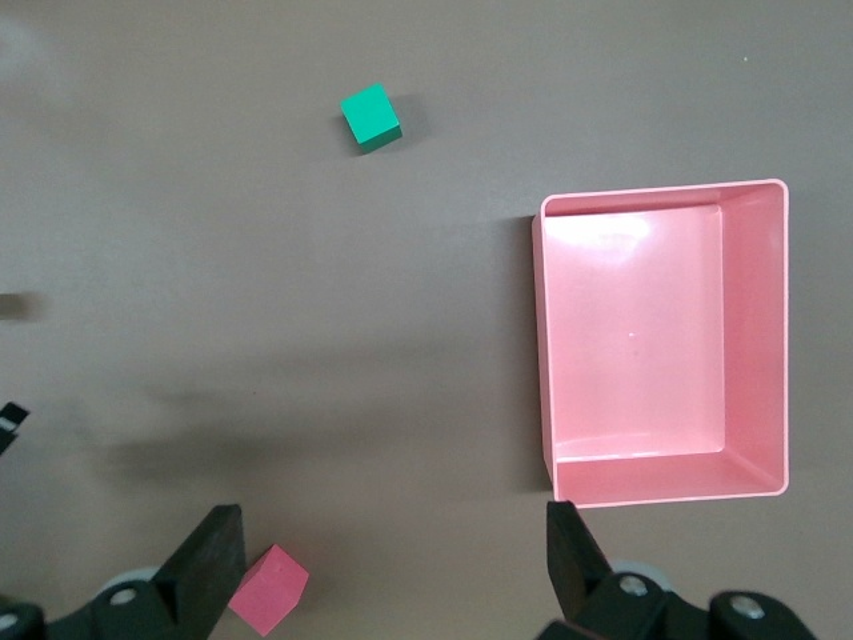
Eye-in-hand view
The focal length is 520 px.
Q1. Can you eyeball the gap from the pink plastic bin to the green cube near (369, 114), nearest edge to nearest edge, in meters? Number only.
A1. 0.173

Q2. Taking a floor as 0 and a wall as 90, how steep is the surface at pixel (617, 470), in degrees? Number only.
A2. 85

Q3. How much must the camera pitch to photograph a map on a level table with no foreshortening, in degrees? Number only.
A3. 6

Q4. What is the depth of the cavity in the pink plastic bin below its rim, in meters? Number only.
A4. 0.094

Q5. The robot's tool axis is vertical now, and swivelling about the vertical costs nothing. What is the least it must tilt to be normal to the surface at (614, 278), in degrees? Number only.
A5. 0

